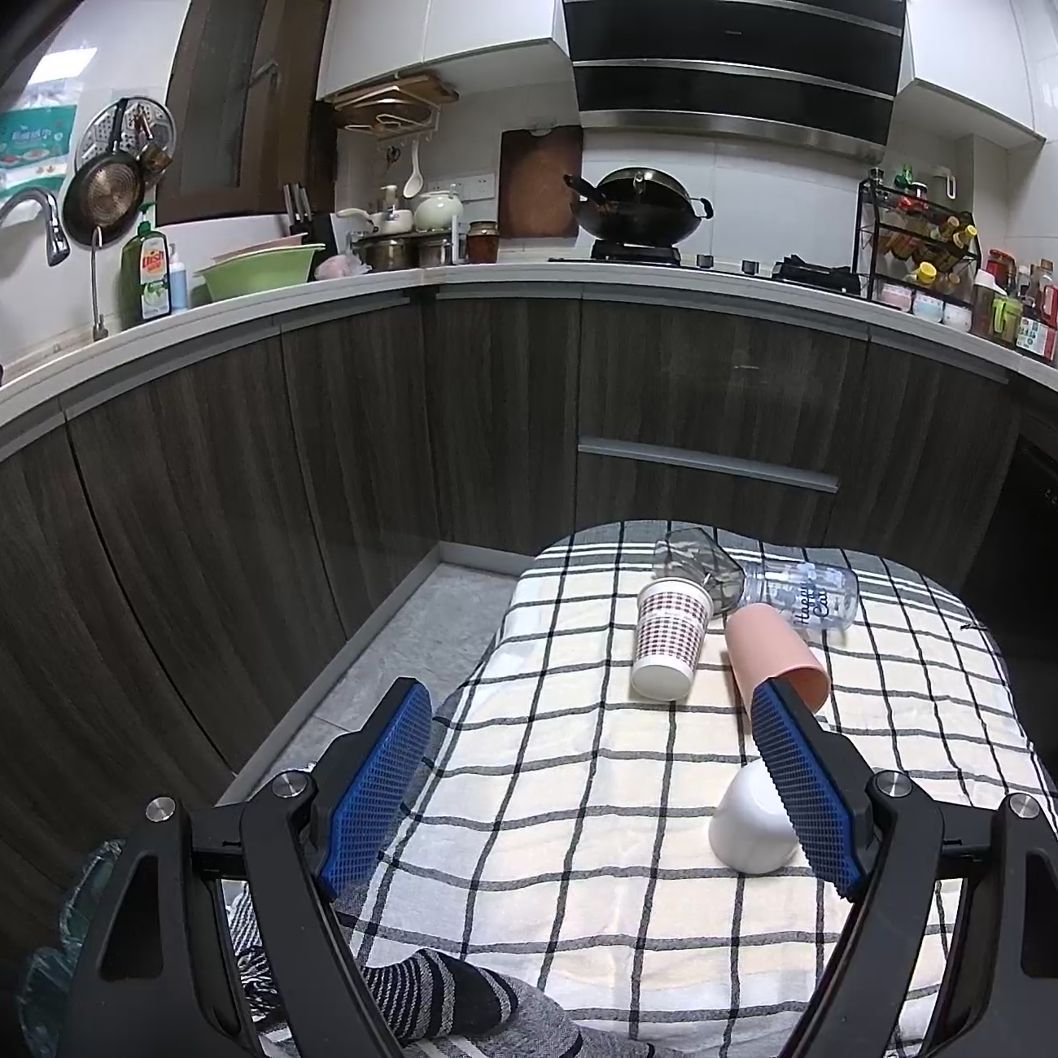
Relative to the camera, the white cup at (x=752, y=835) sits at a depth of 0.258 metres.
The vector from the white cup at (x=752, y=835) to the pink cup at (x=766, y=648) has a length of 0.164 metres.
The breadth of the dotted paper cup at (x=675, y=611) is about 0.057 metres.
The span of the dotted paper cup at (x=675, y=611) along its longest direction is 0.108 metres.
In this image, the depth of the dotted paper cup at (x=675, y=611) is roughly 0.422 metres.
